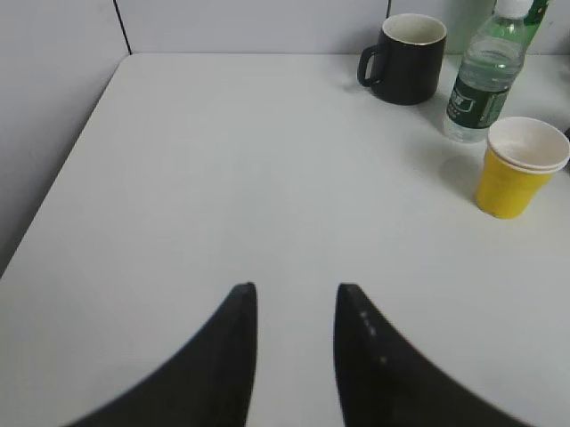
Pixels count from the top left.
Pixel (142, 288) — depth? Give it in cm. Estimated at 39.4 cm.
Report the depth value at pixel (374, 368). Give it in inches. Around 3.1 in.
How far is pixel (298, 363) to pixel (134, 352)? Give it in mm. My estimate is 132 mm.
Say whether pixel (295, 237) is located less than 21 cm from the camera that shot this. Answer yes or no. no
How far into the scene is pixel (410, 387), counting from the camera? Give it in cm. Somewhere near 7.1 cm.
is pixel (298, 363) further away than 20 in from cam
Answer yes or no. no
